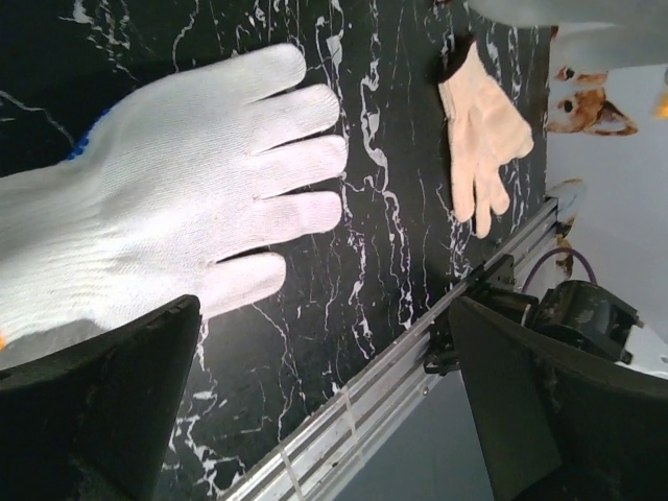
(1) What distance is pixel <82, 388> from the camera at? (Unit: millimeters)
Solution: About 79 millimeters.
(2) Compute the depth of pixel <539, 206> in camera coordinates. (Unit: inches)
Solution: Close to 24.2 inches.
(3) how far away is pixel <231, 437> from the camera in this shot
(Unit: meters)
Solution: 0.265 meters, roughly.
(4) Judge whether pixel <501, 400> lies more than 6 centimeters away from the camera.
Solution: yes
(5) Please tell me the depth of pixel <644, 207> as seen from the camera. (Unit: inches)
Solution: Maybe 23.5 inches.
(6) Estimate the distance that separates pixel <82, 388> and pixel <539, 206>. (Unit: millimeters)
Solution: Approximately 658 millimeters.
